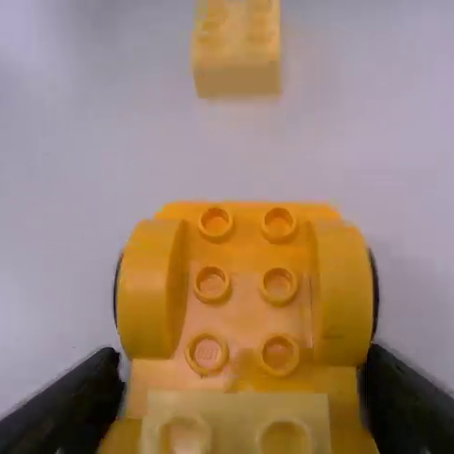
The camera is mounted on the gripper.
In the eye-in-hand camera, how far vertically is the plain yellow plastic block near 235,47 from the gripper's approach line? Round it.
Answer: Up: 7 cm
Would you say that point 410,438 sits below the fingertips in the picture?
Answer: Yes
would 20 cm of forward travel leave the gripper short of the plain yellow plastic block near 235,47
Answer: No
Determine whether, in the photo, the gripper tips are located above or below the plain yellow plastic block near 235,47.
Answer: Below
